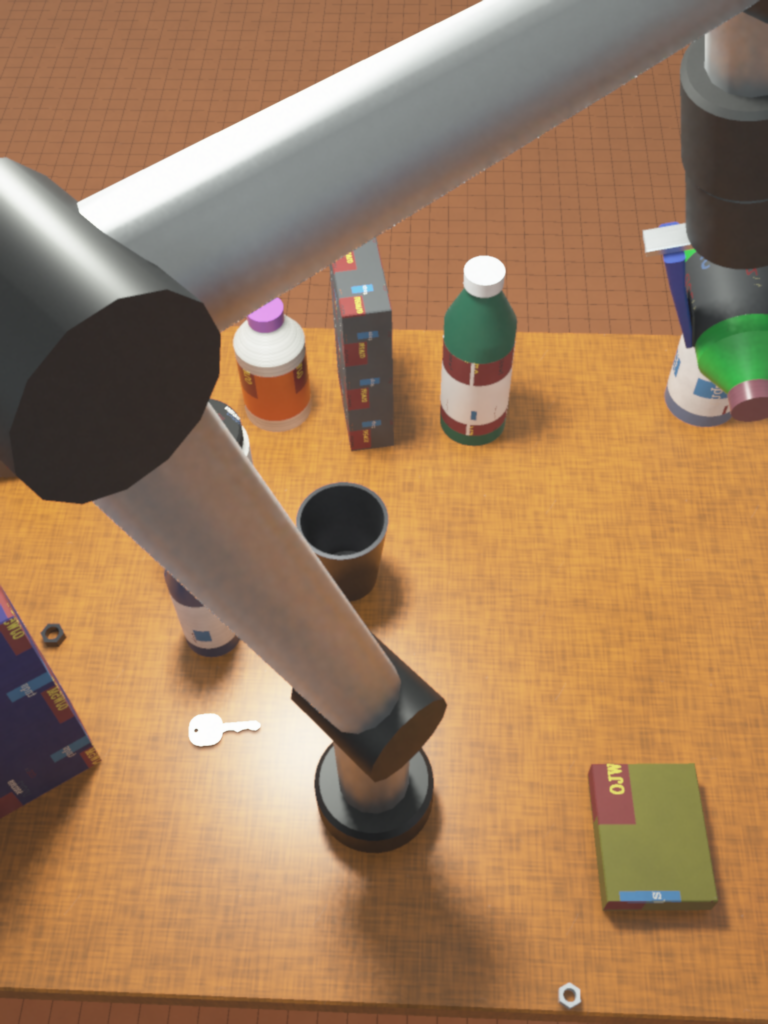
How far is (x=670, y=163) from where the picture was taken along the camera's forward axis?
207.6 centimetres

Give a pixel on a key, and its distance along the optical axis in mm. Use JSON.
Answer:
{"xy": [215, 729], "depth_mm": 803}

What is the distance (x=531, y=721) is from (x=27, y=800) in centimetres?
36.3

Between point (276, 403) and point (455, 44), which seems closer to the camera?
point (455, 44)

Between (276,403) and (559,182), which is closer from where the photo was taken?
(276,403)

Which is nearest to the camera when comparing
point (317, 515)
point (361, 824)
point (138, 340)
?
point (138, 340)

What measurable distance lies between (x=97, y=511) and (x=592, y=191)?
1.41 m

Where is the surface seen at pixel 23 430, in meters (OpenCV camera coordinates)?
(-0.082, -0.019, 0.252)

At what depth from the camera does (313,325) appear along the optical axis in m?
1.86

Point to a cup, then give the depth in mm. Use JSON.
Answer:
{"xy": [346, 532], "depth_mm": 870}

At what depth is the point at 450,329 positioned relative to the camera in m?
0.85

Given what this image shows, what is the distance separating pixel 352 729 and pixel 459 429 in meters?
0.39

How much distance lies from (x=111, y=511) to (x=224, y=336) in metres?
0.71

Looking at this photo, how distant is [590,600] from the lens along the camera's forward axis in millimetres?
863

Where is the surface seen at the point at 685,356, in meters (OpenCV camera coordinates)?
(0.249, -0.128, 0.911)

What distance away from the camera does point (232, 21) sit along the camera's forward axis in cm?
235.7

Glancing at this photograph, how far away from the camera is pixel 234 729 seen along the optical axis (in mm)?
803

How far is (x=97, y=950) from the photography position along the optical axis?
2.369 feet

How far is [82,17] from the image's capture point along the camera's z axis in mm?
2374
